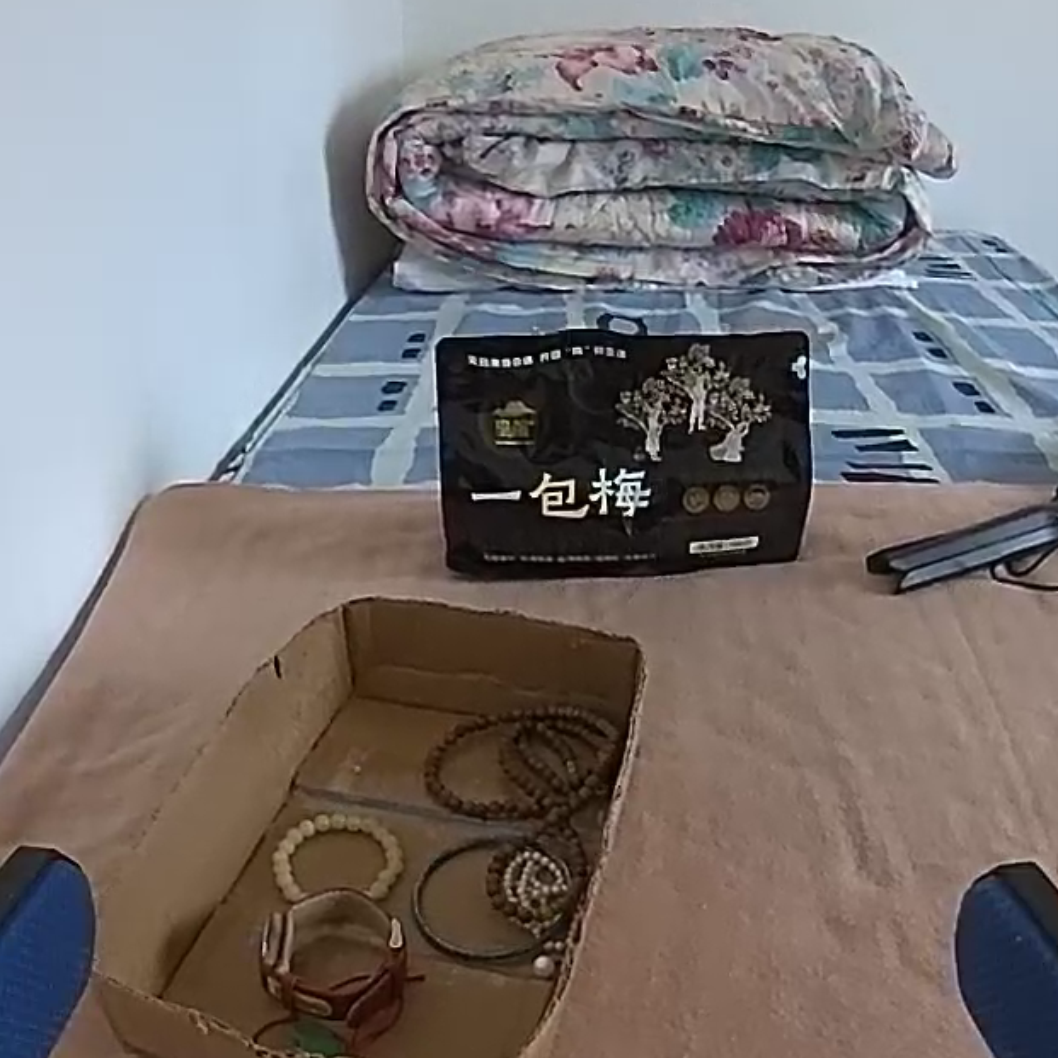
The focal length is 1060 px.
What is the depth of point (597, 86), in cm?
115.1
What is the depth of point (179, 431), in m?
0.811
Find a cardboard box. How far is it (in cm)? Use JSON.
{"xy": [336, 724], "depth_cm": 53.1}
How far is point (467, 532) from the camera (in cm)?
64.7
